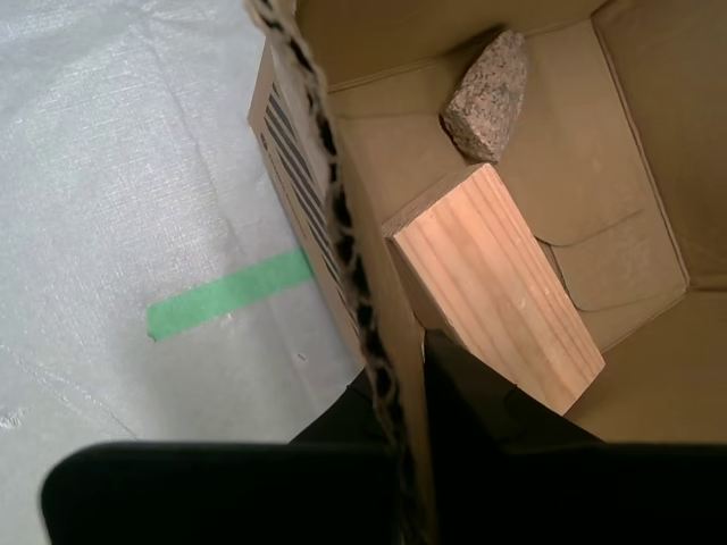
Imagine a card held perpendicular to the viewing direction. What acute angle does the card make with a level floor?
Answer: roughly 13 degrees
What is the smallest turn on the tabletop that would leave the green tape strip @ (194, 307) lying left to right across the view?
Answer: roughly 23 degrees
